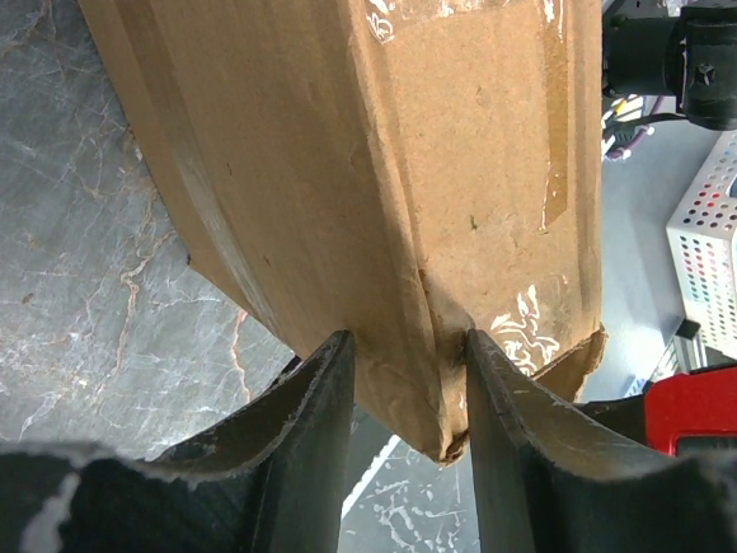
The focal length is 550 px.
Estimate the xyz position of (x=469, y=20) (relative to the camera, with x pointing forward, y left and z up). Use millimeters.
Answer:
(112, -21, 53)

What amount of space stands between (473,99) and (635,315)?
628 mm

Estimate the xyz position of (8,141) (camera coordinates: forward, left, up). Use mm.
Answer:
(230, 143, 54)

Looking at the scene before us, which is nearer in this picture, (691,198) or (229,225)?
(229,225)

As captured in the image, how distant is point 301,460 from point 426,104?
0.074 metres

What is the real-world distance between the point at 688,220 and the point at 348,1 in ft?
2.146

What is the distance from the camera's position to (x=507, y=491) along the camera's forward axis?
76 millimetres

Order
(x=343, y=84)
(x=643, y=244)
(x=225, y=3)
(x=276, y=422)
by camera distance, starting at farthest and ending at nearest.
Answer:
(x=643, y=244) → (x=225, y=3) → (x=343, y=84) → (x=276, y=422)

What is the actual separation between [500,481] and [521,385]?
0.020 meters

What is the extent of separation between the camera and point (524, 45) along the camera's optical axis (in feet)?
0.400

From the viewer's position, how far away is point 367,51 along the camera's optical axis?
0.102m

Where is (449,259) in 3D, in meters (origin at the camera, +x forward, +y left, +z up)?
(0.130, -0.019, 0.004)

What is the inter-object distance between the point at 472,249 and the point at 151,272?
7.77 inches

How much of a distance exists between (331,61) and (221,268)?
0.151 meters

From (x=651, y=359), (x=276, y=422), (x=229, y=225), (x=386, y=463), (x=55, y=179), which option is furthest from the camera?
(x=651, y=359)

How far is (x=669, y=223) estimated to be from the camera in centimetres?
64.2

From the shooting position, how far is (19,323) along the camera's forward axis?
251 millimetres

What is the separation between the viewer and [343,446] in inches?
4.86

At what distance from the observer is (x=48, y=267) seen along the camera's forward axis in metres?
0.252

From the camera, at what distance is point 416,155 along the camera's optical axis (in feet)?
0.378

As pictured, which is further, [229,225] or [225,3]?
[229,225]

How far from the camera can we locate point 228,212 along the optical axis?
0.639ft

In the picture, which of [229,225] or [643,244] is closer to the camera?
[229,225]
